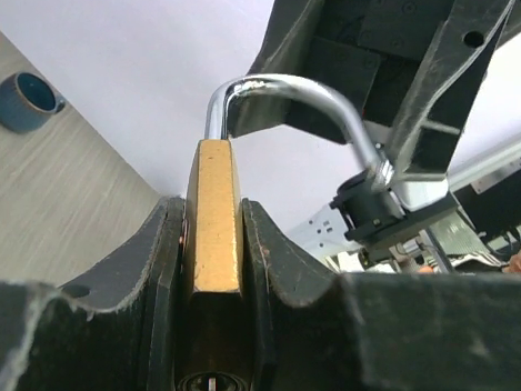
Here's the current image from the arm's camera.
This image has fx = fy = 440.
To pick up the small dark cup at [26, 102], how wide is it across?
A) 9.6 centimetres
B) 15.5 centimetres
A
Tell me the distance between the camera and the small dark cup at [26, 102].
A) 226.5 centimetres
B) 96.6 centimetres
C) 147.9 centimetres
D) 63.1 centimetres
D
